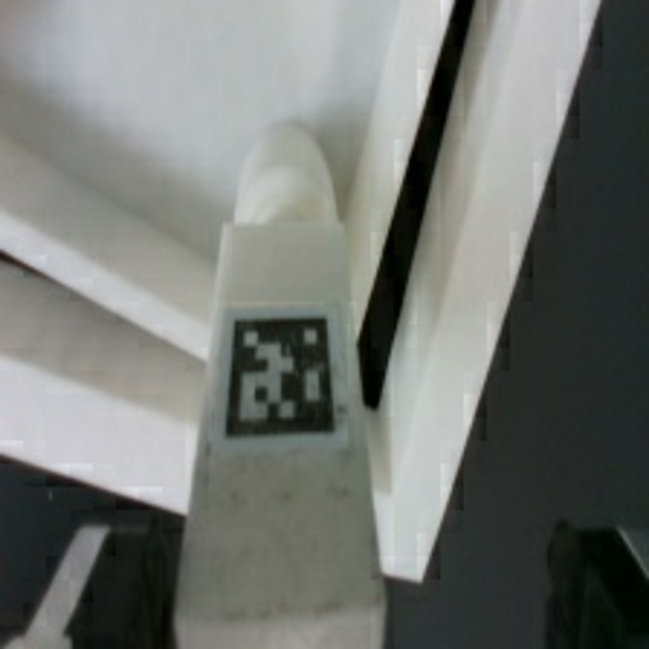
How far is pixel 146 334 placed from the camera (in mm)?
158

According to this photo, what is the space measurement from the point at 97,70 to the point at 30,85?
0.066 feet

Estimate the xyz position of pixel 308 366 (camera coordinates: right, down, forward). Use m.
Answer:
(-0.004, 0.005, 0.092)

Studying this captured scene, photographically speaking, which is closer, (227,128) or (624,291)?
(227,128)

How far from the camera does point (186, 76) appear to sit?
0.143 m

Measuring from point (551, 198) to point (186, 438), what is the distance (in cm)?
13.6

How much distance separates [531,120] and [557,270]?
0.190 ft

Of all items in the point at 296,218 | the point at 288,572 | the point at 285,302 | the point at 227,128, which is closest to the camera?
the point at 288,572

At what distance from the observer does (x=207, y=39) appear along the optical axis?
0.462ft

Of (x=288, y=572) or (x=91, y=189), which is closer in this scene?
(x=288, y=572)

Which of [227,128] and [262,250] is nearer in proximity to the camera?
[262,250]

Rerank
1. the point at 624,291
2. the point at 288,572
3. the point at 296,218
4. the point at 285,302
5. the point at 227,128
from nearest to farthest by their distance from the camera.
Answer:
the point at 288,572, the point at 285,302, the point at 296,218, the point at 227,128, the point at 624,291

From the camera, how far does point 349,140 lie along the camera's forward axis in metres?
0.152

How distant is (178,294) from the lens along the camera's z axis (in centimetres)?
14.1

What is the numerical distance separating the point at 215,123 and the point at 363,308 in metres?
0.058

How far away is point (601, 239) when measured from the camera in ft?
0.566

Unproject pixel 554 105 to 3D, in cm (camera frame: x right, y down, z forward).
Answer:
(6.3, -3.4, 12.8)

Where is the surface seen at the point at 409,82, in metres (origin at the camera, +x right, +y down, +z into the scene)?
(0.023, -0.038, 0.129)

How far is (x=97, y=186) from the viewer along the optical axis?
14.9 centimetres

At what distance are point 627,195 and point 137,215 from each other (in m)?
0.174

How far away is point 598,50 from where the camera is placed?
0.504 feet

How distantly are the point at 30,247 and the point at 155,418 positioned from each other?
0.044 meters

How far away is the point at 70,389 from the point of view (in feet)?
0.460
